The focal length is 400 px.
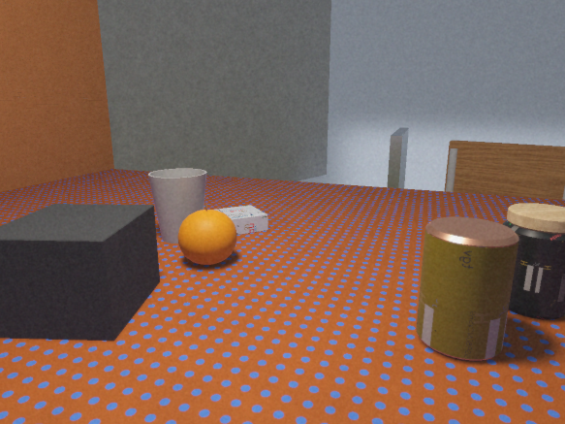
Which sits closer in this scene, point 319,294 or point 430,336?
point 430,336

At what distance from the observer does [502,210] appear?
32.68 inches

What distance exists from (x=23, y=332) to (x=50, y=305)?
4.1cm

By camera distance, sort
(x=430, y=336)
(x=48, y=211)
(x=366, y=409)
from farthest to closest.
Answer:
(x=48, y=211) > (x=430, y=336) > (x=366, y=409)

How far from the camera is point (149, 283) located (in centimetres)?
46.1

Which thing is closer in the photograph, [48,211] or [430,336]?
[430,336]

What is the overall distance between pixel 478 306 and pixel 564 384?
0.285 ft

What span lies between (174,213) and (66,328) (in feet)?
0.863

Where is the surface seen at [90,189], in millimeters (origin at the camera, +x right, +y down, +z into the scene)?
(-487, -57, 1018)

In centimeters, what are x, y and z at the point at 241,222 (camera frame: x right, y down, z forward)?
(-6.8, 1.8, 67.0)

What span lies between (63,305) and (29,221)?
0.327 ft

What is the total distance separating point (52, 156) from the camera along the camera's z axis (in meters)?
1.121

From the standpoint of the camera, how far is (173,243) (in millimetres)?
631

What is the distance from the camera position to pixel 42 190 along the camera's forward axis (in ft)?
3.302

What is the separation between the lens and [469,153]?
1.501 meters

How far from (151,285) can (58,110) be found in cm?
89.3

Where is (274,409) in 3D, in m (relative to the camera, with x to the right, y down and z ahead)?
(-0.006, 0.143, 0.293)

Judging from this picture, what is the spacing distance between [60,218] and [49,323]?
105mm

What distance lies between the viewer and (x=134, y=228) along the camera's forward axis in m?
0.415

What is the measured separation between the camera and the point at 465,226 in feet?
1.154

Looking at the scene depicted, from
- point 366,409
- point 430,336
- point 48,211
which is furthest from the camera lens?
point 48,211

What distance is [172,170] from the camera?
0.670 m
